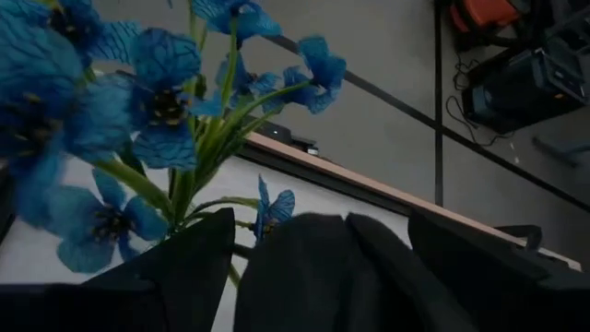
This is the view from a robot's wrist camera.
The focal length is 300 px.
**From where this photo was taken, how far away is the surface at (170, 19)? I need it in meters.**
1.32

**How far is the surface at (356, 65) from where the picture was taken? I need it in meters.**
1.86

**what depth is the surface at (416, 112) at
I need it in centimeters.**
202

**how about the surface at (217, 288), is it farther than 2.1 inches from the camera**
Yes

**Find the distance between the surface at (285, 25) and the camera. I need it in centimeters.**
167

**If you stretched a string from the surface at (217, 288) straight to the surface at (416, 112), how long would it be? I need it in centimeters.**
214

